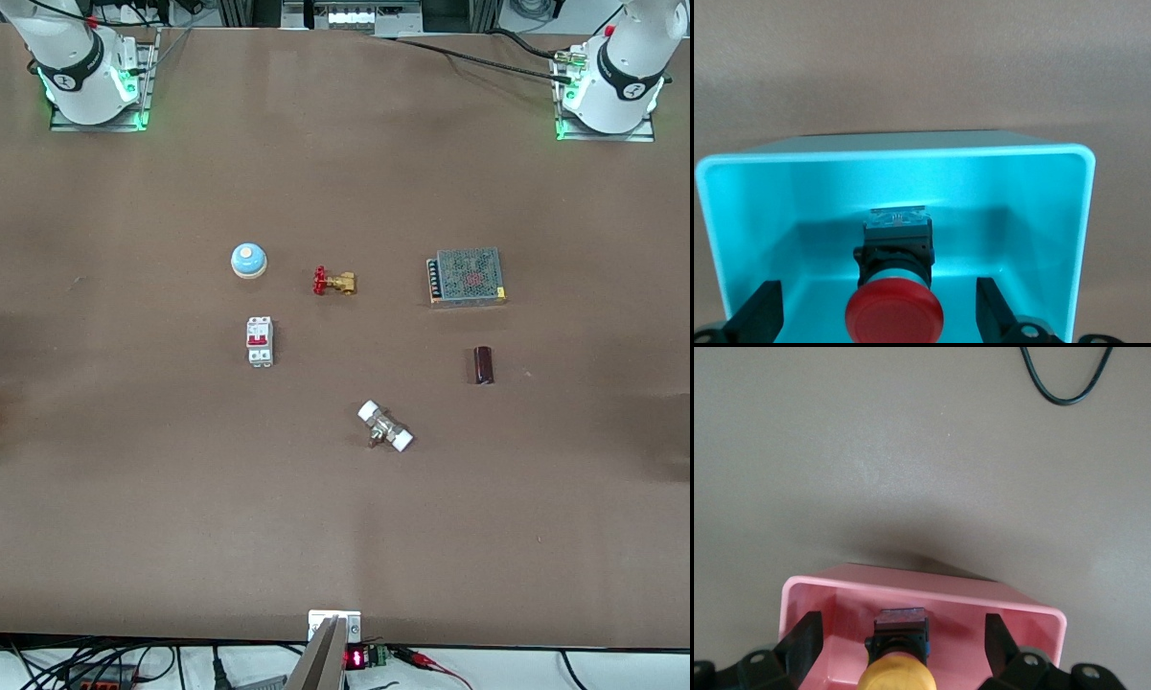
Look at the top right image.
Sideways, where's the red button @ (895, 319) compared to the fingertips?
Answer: right by 0.8 cm
